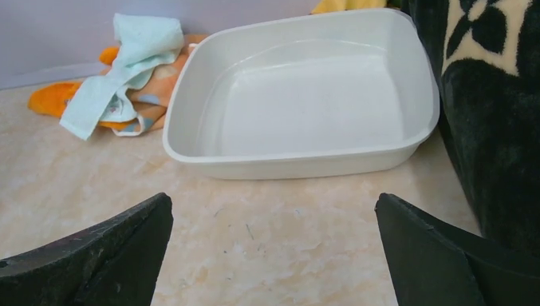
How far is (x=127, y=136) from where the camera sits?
59.4 cm

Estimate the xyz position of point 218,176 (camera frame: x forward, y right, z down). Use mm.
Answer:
(473, -70, 32)

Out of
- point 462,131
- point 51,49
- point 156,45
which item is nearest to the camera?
point 462,131

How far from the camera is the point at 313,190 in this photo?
17.82 inches

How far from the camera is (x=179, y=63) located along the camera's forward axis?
644 mm

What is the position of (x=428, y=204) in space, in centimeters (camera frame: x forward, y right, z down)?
(40.2, 19.0, 6.1)

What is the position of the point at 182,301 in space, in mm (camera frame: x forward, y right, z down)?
(407, -102, 174)

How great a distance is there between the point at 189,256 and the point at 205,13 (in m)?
0.444

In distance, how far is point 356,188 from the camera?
438mm

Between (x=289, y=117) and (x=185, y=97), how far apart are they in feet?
0.525

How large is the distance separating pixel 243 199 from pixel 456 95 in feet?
0.942

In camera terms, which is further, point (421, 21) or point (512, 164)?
point (421, 21)

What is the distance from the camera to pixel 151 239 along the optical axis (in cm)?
12.6

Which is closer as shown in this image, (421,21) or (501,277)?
(501,277)

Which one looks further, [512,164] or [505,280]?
[512,164]

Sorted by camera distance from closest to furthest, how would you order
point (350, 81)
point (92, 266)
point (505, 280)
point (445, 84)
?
point (505, 280) < point (92, 266) < point (445, 84) < point (350, 81)

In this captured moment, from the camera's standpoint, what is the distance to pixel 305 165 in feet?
1.363

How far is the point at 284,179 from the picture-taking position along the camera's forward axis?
0.473 meters

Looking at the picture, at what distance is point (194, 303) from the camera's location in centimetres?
40.3

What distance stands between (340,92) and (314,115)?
6.0 cm

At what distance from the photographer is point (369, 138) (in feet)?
1.562

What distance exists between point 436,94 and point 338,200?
17.2cm

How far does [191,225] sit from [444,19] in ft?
1.266
